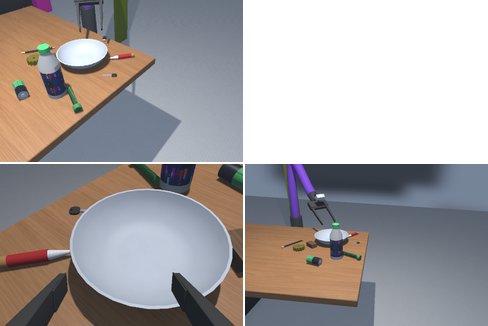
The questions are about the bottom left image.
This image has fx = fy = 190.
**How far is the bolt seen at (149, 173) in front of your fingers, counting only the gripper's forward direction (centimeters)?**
25.6

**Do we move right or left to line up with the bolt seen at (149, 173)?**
right

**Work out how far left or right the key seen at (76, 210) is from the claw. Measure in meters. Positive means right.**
-0.074

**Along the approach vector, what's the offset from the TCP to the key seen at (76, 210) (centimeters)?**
19.9

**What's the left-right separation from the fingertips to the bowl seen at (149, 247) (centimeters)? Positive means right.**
4.3

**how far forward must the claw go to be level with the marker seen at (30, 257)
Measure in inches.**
4.1

